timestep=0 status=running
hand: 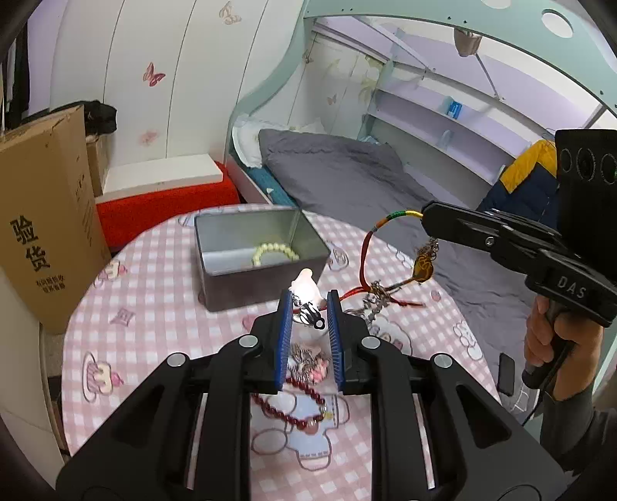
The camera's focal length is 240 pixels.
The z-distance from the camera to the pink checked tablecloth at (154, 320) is 8.0 inches.
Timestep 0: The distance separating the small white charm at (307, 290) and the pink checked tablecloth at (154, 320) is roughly 7.5 inches.
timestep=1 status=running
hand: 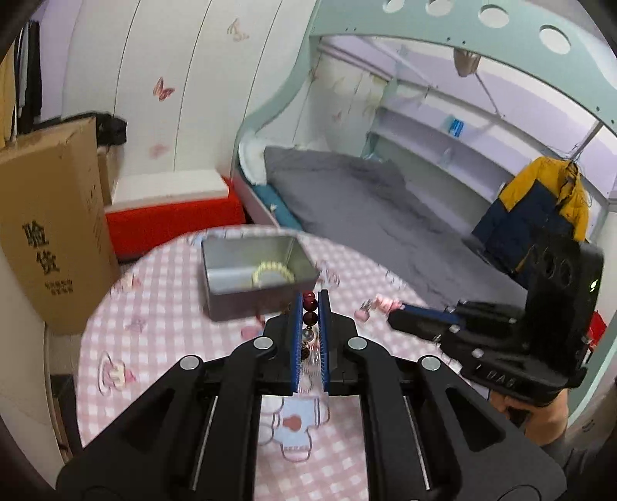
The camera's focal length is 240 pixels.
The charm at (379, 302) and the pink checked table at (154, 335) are 10.1 inches apart.
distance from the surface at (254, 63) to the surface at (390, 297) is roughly 53.5 inches
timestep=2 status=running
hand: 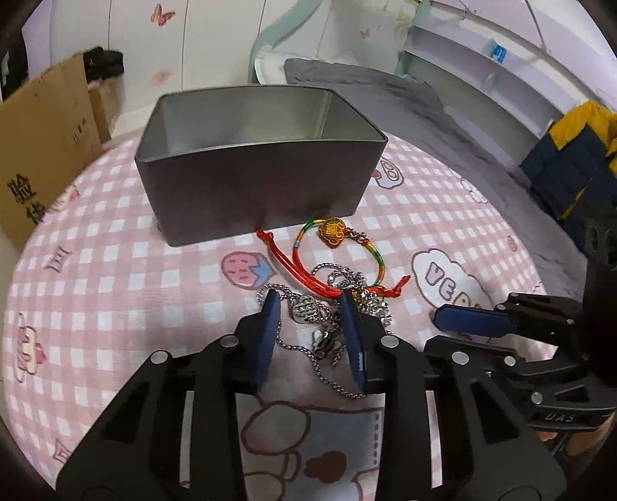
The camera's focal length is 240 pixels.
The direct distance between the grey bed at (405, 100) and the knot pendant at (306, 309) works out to 51.8 inches.
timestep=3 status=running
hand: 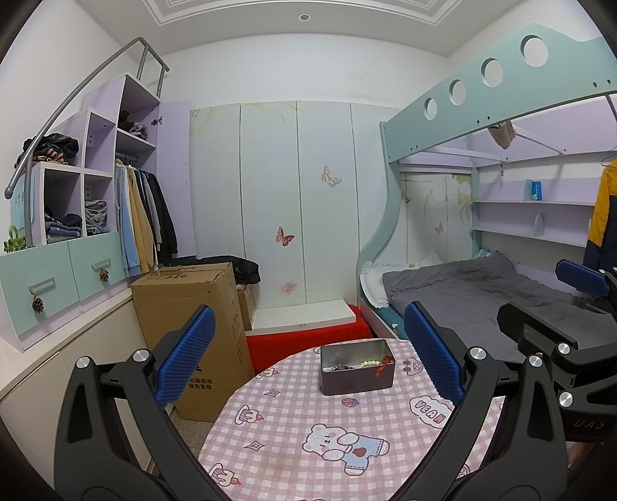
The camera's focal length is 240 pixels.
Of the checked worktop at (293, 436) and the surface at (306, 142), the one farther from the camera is the surface at (306, 142).
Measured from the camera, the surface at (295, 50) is 56.9 inches away.
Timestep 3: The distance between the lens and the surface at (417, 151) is 46.1 inches.
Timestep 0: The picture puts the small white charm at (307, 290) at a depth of 5.1 inches.
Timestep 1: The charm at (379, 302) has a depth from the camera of 6.5 inches.
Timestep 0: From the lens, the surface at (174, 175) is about 39.5 inches away.
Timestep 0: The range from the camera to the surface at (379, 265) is 15.2 inches.
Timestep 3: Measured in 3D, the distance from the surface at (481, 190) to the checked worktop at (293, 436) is 84.6 inches.
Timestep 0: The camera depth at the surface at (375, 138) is 73.6 inches.
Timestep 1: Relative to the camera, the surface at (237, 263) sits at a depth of 13.8 inches.
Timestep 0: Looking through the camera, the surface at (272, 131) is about 47.3 inches away.
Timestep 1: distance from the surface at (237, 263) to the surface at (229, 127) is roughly 47.3 inches
